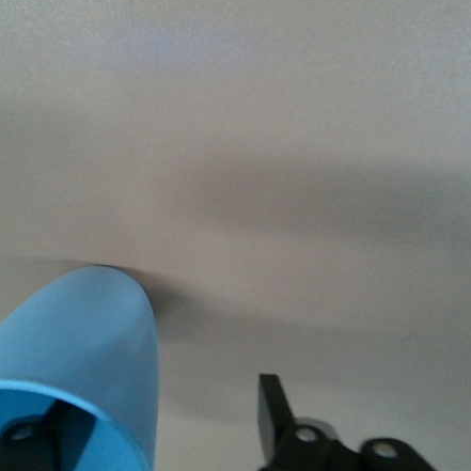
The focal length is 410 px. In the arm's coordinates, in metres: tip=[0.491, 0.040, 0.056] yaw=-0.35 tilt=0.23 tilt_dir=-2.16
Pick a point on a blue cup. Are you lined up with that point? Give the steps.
Blue cup: pixel (77, 345)
Spot straight below the gripper: (191, 316)
Offset right in the image: about -0.030 m
Offset up in the image: about 0.035 m (measured in the arm's xy plane; from this camera angle, the point appears below the landing spot)
Image right, in the arm's axes = (cos(yaw), sin(yaw)) = (cos(-0.35), sin(-0.35)) = (0.939, -0.343)
Image up, in the arm's axes = (-sin(yaw), cos(yaw)) = (0.343, 0.939)
Move = offset right * image right + offset up * image up = -0.030 * (0.939, -0.343) + 0.035 * (0.343, 0.939) = (-0.016, 0.043) m
Goal = tip + move = (0.491, 0.040) + (-0.016, 0.043) = (0.475, 0.083) m
Distance to move = sqrt((-0.016)^2 + 0.043^2) = 0.046 m
Lined up (within 0.02 m)? 0.046 >= 0.02, so no
